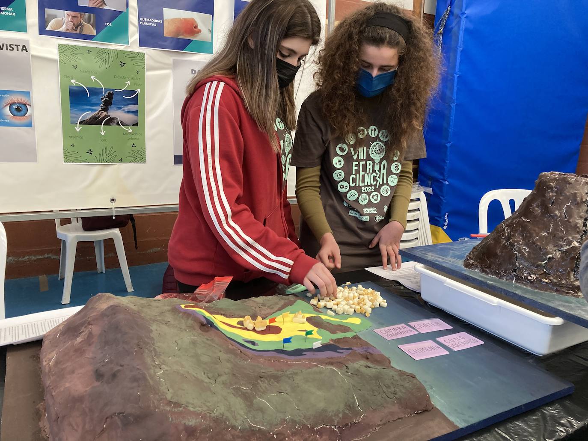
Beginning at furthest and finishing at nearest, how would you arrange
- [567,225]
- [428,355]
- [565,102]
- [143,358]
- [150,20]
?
[565,102] → [150,20] → [567,225] → [428,355] → [143,358]

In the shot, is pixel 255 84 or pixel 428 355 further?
pixel 255 84

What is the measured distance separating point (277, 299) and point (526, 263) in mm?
645

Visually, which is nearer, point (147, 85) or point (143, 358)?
point (143, 358)

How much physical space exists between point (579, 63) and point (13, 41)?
13.4 ft

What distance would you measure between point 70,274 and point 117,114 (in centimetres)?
106

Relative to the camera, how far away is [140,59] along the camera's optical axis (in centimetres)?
238

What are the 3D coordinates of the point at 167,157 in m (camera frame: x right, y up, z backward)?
(-0.79, 0.39, -2.60)

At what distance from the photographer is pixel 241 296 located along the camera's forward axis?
1.25 metres

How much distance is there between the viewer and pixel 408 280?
1.38m

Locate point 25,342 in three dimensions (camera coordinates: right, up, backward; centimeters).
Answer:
(-58, -26, -91)

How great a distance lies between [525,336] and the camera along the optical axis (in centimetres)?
95

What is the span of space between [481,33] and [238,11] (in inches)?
74.7

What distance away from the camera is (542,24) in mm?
3332

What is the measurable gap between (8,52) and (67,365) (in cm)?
205

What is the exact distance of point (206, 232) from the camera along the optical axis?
1.22 meters

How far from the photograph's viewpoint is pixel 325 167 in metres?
1.61

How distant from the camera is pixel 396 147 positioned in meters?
1.60

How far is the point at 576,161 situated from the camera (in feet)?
12.7

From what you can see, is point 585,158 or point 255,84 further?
point 585,158

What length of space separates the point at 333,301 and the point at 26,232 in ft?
9.24

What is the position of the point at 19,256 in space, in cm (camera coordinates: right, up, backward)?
(-200, -26, -305)

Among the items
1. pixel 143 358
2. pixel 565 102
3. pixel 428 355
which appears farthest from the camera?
pixel 565 102
